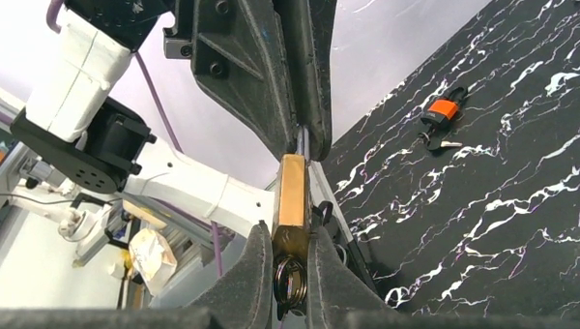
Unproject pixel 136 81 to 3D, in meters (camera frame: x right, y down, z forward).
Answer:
(-0.269, -0.145, 0.746)

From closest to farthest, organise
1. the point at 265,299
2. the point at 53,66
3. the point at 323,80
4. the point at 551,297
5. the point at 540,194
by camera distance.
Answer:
the point at 265,299, the point at 323,80, the point at 53,66, the point at 551,297, the point at 540,194

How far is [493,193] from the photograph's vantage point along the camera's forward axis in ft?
1.705

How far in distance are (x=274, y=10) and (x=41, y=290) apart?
288.0cm

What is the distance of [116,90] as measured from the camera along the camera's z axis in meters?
0.750

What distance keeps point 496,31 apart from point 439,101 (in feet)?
0.529

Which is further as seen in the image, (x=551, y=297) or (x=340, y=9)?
(x=340, y=9)

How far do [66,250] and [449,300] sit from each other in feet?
9.887

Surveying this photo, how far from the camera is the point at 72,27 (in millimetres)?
325

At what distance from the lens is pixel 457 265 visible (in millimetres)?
498

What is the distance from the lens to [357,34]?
77.6 cm

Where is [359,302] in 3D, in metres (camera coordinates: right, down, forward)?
(0.014, 0.027, 0.081)

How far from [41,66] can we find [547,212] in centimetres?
76.1

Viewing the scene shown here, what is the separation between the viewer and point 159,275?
3.239 feet

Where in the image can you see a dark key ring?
(288, 284)

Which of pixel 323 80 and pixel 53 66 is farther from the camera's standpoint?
pixel 53 66

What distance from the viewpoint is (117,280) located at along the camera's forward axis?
120.72 inches

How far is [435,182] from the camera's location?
0.597m
